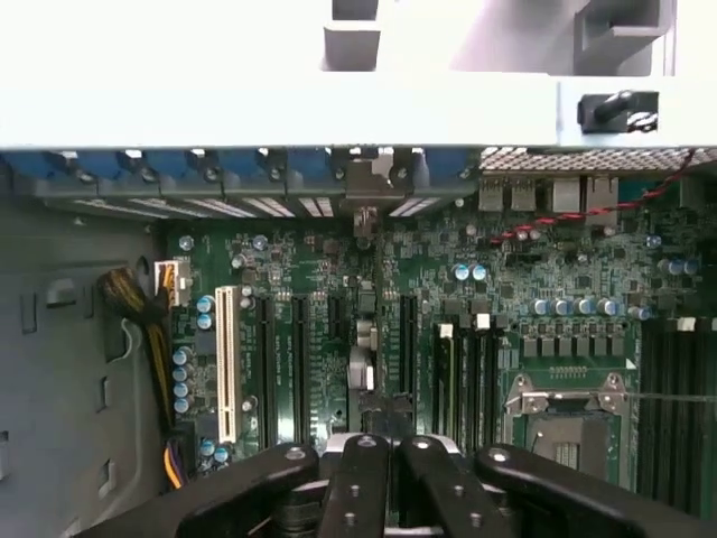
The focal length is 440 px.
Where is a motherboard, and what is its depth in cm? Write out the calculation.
Location: (546, 341)
Edges: (173, 317), (709, 359)
Size in the image = sqrt((709 - 173)^2 + (359 - 317)^2) = 538 px
Real size ≈ 31.9 cm
Distance from the camera = focal length * real size / size in the image = 440 * 31.9 / 538 = 26.1 cm
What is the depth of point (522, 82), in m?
0.103
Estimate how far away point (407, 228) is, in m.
0.255
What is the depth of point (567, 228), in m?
0.256
